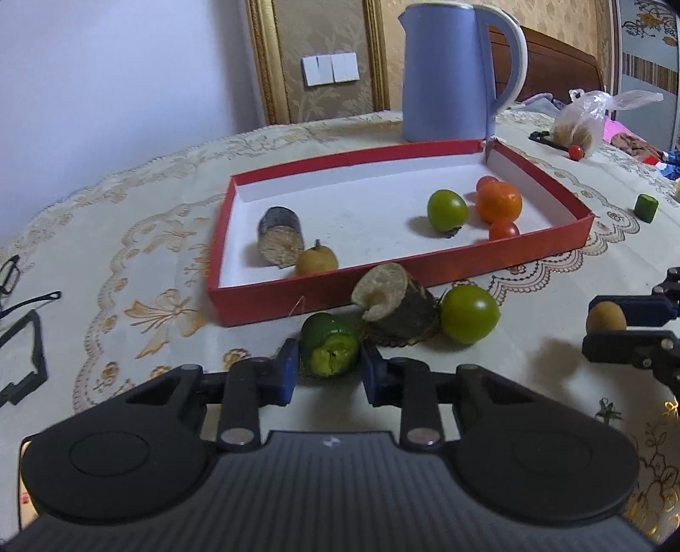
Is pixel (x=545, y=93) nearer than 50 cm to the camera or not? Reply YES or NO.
NO

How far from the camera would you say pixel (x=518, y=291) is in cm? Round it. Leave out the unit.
20

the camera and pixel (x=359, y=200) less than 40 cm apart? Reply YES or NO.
YES

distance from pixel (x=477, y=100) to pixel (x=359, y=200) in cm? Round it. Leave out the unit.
26

